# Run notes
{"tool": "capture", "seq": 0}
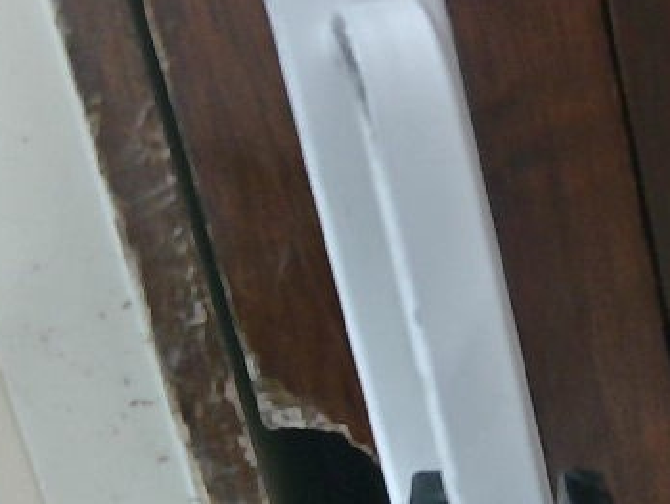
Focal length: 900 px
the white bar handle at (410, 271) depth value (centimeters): 13.3
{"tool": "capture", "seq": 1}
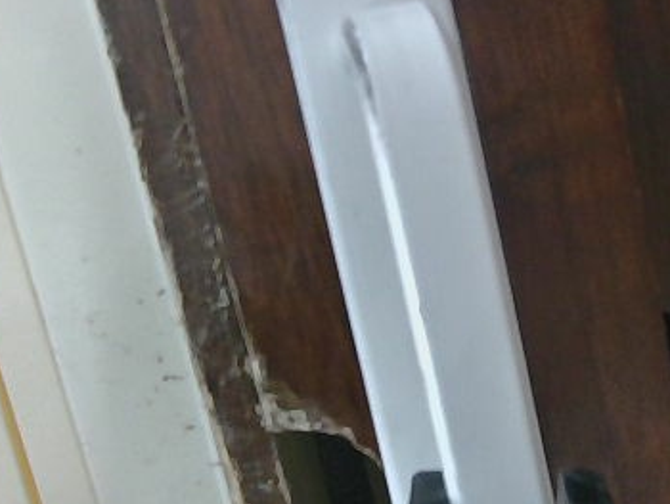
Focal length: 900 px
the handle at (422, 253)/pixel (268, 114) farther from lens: pixel (268, 114)
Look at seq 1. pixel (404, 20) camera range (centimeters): 13.7
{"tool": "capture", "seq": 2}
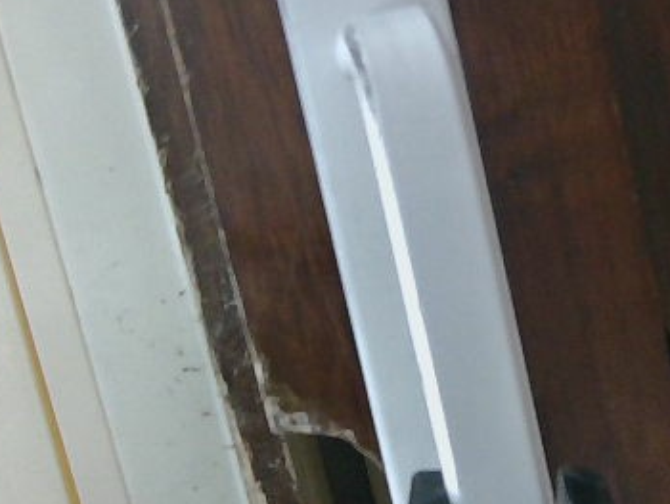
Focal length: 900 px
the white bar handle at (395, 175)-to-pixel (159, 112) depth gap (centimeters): 7.8
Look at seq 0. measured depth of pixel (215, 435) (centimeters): 16.5
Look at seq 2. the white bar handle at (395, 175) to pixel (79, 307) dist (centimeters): 11.1
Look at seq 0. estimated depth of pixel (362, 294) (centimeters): 15.7
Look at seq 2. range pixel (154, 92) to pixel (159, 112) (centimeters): 0.5
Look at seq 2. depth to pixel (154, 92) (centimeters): 21.7
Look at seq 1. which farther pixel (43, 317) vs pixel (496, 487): pixel (43, 317)
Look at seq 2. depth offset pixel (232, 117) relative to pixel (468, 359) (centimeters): 7.7
